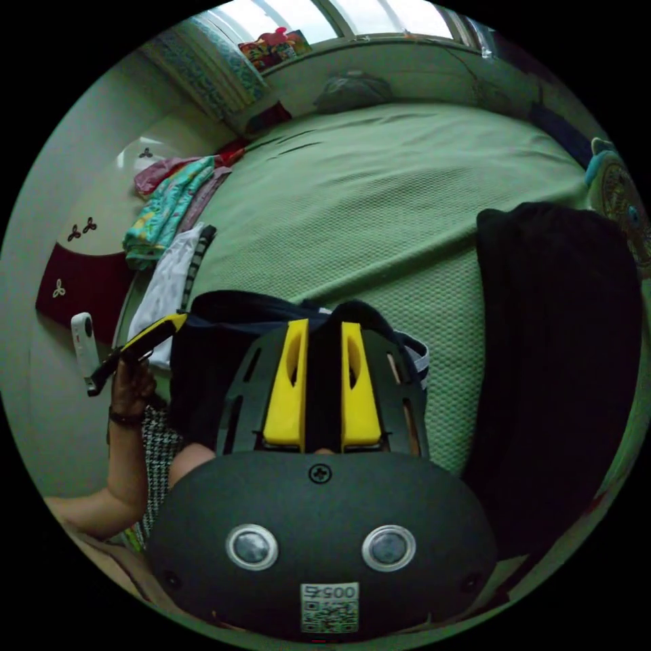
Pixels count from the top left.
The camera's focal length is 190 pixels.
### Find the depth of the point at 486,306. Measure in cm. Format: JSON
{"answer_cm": 14.7}

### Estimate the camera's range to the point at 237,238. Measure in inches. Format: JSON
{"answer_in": 14.9}

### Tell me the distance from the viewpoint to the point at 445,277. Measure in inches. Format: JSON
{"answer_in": 7.9}

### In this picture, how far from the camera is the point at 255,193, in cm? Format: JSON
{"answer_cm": 44.0}

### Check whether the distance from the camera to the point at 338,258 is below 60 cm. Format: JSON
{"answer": true}

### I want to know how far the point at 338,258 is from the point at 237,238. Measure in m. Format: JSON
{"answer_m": 0.269}

